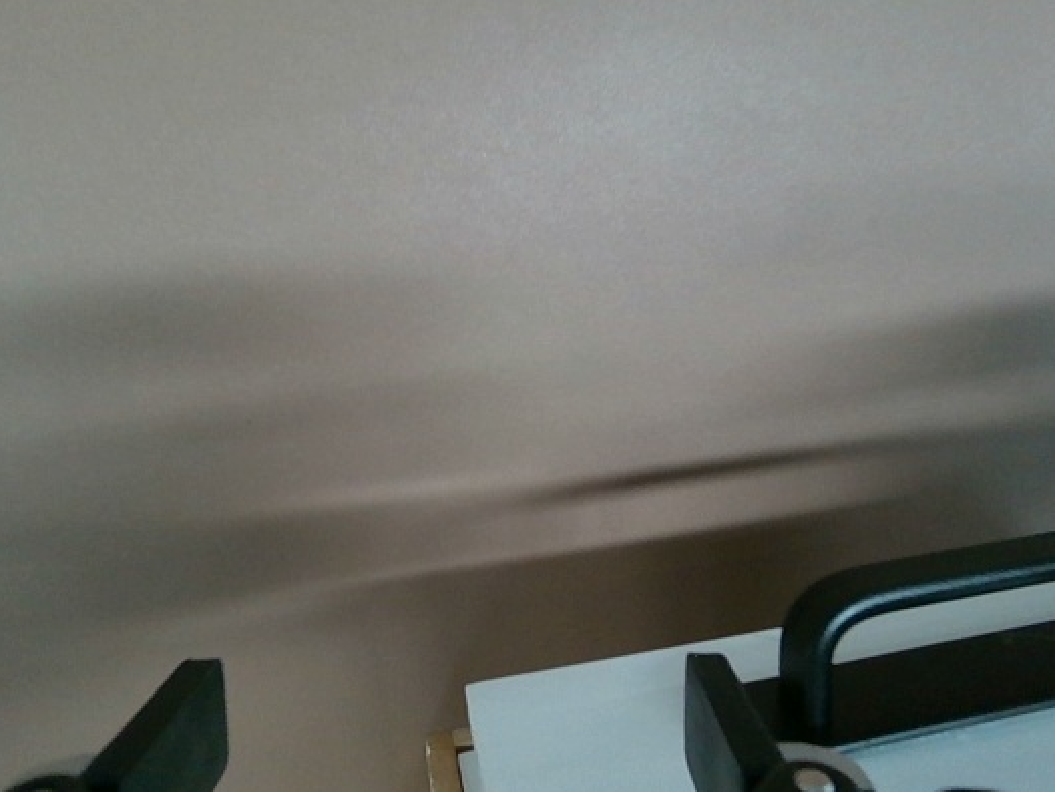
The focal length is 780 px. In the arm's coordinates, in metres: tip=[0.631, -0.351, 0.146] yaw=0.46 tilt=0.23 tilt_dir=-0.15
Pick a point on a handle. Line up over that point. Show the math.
Handle: pixel (945, 589)
Going straight down, the gripper lands at: (412, 456)
Gap right in the picture ≈ 0.128 m
Gap up in the picture ≈ -0.003 m
Picture right, in the arm's axes = (cos(yaw), sin(yaw)) = (cos(0.46), sin(0.46)) = (0.896, 0.444)
Picture up, in the arm's axes = (-sin(yaw), cos(yaw)) = (-0.444, 0.896)
Move = gap right × picture right + gap up × picture up = 0.128 × (0.896, 0.444) + (-0.003) × (-0.444, 0.896) = (0.116, 0.054) m
Target = tip + move = (0.631, -0.351) + (0.116, 0.054) = (0.747, -0.297) m
Distance to move = √(0.116² + 0.054²) = 0.128 m
Lined up already (within 0.02 m)? 0.128 ≥ 0.02, so no
